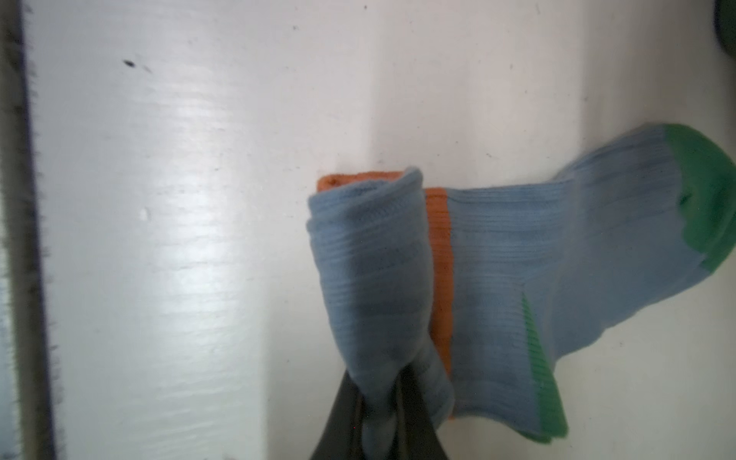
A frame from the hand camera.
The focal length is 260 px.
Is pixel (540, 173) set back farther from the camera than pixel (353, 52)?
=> Yes
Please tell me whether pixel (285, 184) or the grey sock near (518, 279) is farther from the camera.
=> The grey sock near (518, 279)
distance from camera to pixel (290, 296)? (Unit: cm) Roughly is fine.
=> 10 cm
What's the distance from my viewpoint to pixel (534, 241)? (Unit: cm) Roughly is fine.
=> 12 cm
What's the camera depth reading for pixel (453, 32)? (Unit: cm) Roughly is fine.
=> 11 cm
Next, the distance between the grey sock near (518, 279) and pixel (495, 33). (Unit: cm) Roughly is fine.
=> 11 cm
